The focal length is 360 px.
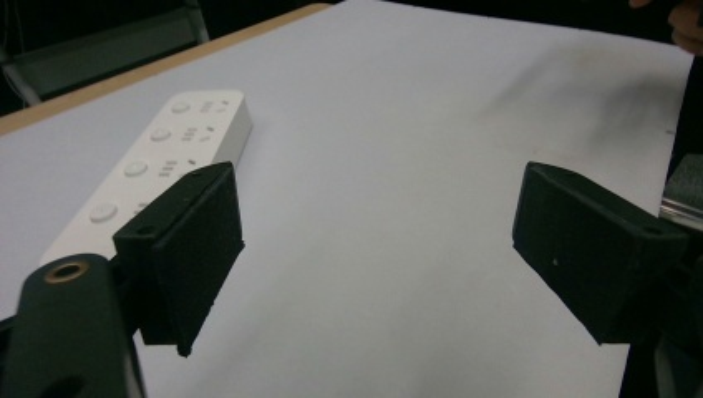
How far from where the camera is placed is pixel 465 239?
0.23 metres

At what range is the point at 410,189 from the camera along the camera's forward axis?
0.26 meters

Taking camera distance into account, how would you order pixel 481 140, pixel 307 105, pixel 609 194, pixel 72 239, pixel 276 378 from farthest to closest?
1. pixel 307 105
2. pixel 481 140
3. pixel 72 239
4. pixel 276 378
5. pixel 609 194

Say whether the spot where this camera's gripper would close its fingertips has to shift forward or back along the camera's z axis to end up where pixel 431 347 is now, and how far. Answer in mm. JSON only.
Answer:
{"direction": "forward", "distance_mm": 63}

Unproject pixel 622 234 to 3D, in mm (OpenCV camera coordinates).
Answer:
(53, 7, 70)

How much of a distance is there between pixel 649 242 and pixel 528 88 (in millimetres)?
357

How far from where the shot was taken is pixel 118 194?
22.6 cm

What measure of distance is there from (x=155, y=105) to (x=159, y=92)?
3.2 cm

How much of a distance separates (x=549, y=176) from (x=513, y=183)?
0.606ft

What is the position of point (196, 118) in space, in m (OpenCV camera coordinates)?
(-0.127, -0.066, 0.293)

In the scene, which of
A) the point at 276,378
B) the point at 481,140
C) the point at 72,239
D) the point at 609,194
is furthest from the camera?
the point at 481,140

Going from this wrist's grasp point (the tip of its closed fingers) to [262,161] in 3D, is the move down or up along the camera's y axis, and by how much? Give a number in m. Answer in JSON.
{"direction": "up", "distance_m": 0.033}

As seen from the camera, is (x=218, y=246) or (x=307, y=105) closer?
(x=218, y=246)

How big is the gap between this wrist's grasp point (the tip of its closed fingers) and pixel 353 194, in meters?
0.15

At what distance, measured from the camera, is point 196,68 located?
0.46m

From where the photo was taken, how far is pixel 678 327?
65mm

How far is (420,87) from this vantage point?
1.283 ft

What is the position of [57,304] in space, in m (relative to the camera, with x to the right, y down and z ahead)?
(-0.048, 0.017, 0.058)

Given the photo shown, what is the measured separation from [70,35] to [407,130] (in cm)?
186.9

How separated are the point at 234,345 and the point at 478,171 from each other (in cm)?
20.6

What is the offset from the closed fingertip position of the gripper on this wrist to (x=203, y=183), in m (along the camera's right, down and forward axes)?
(-0.047, -0.006, -0.021)

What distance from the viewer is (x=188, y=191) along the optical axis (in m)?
0.09

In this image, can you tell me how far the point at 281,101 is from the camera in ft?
1.25

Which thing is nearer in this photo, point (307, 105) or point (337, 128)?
point (337, 128)

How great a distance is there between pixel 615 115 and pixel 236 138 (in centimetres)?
33.9

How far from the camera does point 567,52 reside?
17.45 inches

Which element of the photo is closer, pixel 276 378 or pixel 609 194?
pixel 609 194
